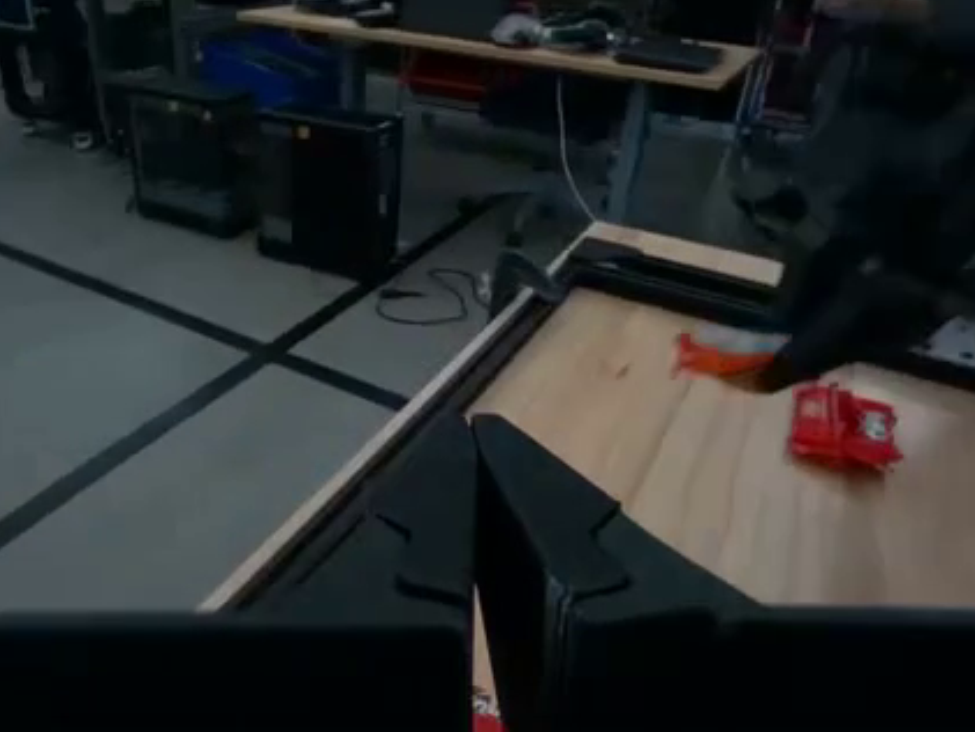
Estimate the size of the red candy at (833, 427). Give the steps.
True size ≈ 6.9 cm
Edge pixels: (790, 423), (893, 433)
Size in pixels = √((893 - 790)² + (433 - 423)²) = 103 px
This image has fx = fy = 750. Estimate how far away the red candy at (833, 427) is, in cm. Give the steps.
Depth = focal length · true size / size in pixels = 750 · 6.9 / 103 = 50.2 cm
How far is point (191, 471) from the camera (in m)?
1.75
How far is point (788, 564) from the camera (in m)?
0.43
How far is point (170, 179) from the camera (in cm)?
298.5
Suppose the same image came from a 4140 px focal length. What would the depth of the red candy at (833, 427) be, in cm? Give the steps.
Depth = focal length · true size / size in pixels = 4140 · 6.9 / 103 = 277.3 cm
